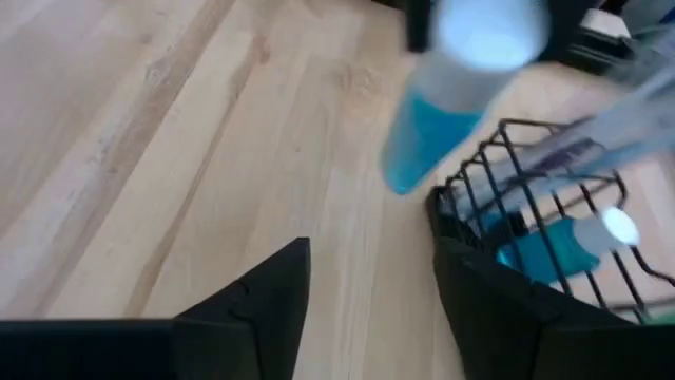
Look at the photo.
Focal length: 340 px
**From the fingertips, how far forward (along the gripper axis) is the white cap located at (605, 231)?**
0.067 meters

**How far left/right must the TCP travel to sit in line with the white cap located at (605, 231)?**
0.133 meters to the right

